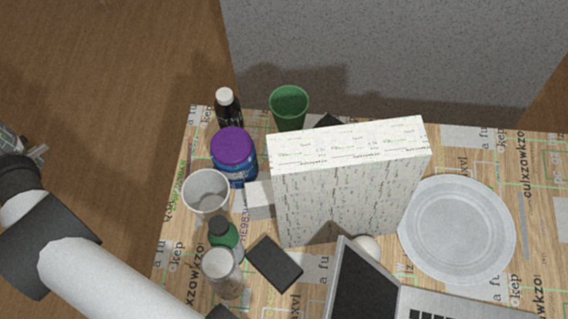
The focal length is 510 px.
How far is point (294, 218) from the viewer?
2.467ft

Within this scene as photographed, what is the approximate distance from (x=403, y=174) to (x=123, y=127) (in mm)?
1333

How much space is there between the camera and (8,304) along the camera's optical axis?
151.1 centimetres

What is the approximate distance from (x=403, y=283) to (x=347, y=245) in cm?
20.4

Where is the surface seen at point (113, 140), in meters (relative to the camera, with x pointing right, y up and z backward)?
(-0.586, 0.066, -1.757)

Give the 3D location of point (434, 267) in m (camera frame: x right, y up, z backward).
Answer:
(0.251, -0.180, -0.839)

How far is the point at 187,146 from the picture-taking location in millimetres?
978

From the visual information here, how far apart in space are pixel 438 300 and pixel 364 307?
0.544 feet

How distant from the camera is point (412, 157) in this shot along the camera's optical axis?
61.8cm

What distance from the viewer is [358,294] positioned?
708 millimetres

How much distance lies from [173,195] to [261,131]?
0.206 meters

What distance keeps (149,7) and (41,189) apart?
4.836ft

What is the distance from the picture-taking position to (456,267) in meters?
0.840

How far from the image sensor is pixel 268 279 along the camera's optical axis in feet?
2.730

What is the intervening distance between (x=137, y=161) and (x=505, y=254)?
1238 mm

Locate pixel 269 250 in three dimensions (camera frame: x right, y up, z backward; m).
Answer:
(-0.024, -0.154, -0.852)

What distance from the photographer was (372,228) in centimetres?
84.0

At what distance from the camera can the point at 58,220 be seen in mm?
650
